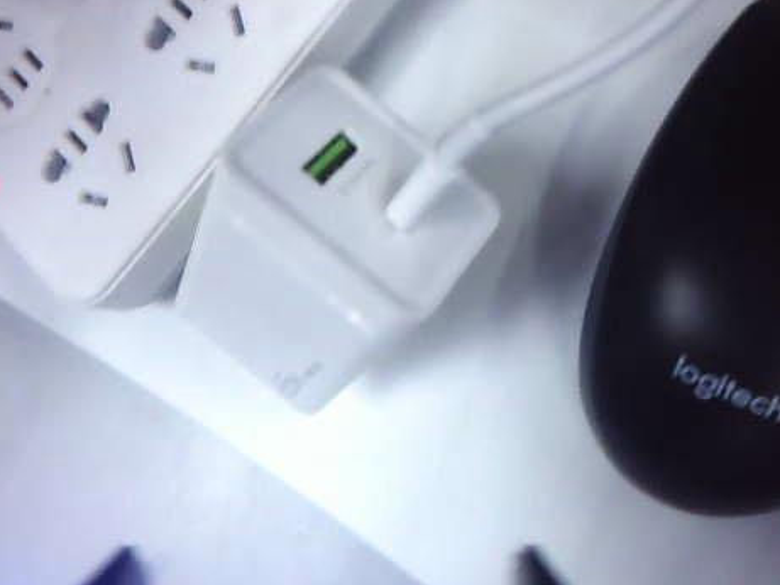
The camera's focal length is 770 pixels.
Q: To wedge a folded napkin into the gap between the charger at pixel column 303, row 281 and the socket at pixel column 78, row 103, which side of the charger should it go against, from the camera's view: left or right?
A: left
Q: Which direction, right or left, would you tug the mouse to get it farther from the middle of the image?
A: right
Q: In standard pixel coordinates, does the socket have a larger x-coordinate than the charger?
A: no
Q: Compared with the socket, does the charger need the focus ring turned more toward minimum focus?
A: yes
Q: If a tracker's offset is estimated x minus true x (rightward positive), and it put the estimate on the mouse when the truth was the green port, is the offset positive or negative?
A: positive
